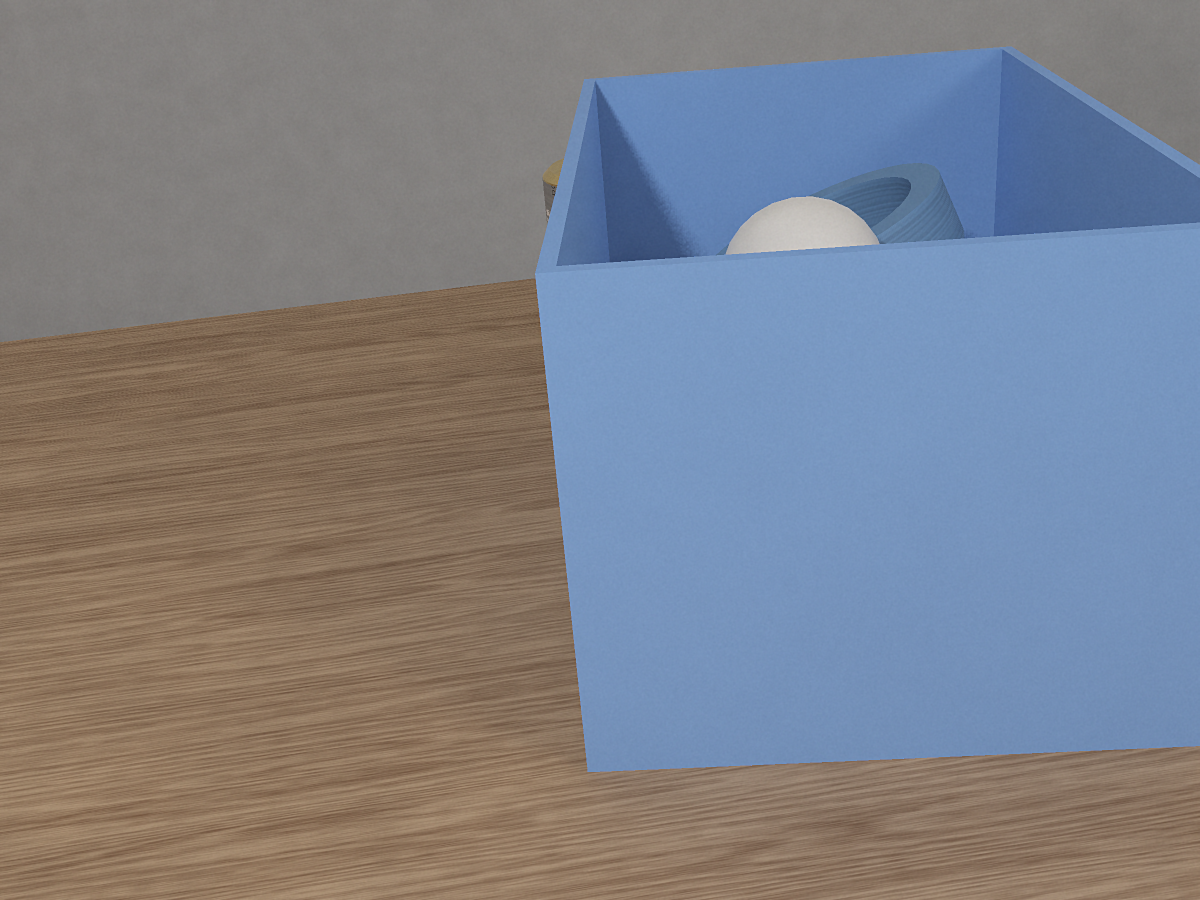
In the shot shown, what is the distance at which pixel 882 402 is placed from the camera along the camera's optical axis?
0.38 metres

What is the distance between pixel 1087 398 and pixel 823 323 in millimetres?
78

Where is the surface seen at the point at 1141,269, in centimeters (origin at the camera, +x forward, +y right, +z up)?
(35.7, 14.5, 4.8)

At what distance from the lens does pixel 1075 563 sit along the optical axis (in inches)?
15.58

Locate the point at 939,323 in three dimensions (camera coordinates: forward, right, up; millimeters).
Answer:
(365, 93, 35)

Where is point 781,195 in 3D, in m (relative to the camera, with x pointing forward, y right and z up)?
(0.649, 0.088, 0.124)

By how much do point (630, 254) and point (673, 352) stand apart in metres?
0.30

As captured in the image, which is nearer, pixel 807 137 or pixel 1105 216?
pixel 1105 216

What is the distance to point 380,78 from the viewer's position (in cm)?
275.9

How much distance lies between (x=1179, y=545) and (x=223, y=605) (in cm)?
36.5

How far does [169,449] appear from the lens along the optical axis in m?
0.70

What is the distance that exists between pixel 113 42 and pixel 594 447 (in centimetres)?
266.3

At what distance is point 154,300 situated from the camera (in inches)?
116.04

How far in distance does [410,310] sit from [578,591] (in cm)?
50.4

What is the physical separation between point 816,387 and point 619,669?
0.11m

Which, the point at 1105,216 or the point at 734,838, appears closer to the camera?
the point at 734,838

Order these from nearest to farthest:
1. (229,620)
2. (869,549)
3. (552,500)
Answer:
(869,549)
(229,620)
(552,500)

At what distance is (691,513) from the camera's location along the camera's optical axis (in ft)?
1.29

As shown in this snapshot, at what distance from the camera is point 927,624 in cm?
40.6

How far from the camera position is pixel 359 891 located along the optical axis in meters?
0.39

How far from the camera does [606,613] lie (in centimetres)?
40.9

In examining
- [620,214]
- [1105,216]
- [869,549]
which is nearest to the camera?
[869,549]

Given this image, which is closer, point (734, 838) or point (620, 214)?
point (734, 838)
